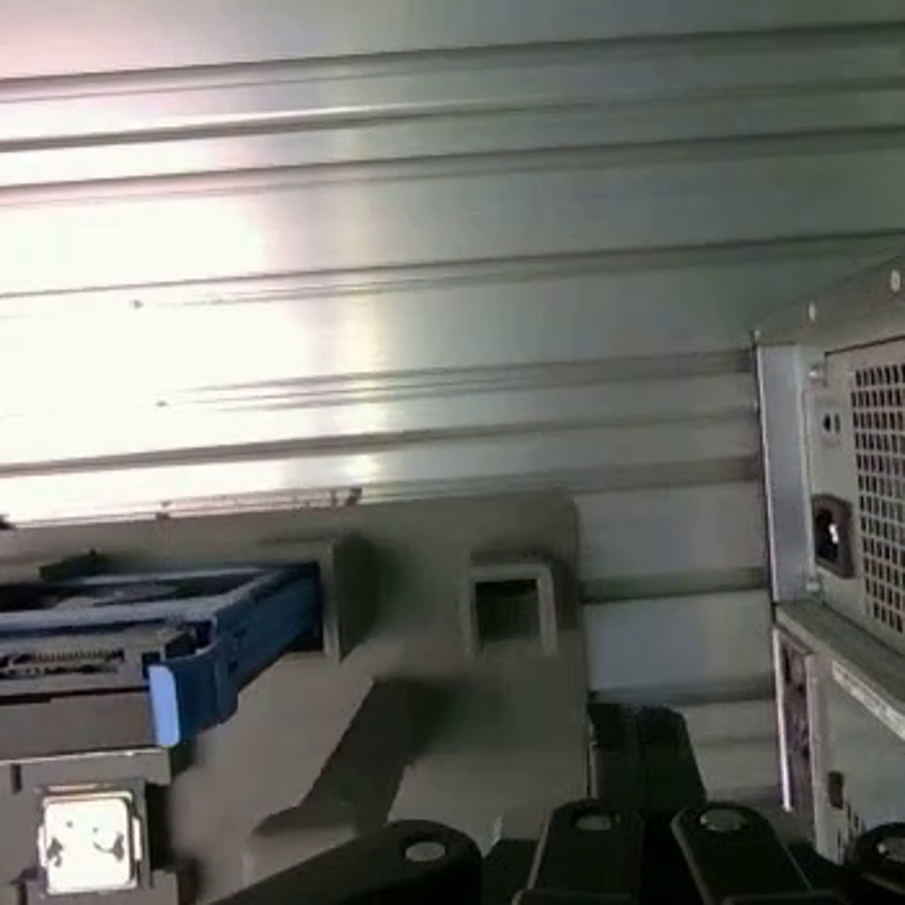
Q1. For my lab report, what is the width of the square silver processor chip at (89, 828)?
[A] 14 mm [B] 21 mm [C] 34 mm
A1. C

